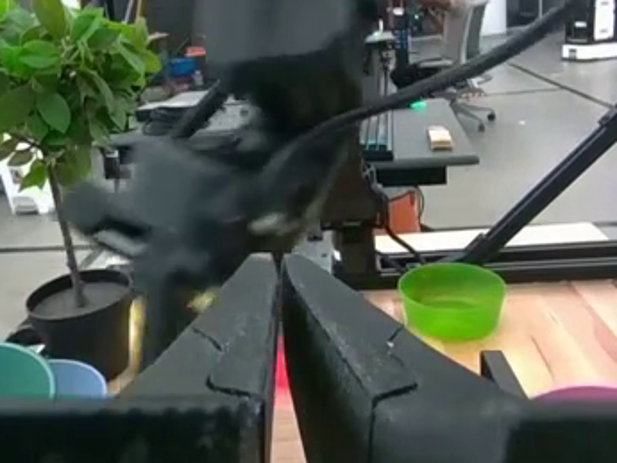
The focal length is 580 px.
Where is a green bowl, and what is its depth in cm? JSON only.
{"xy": [453, 294], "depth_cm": 69.3}
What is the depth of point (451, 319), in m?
0.636
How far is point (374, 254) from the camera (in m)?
0.787
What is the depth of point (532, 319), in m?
0.657
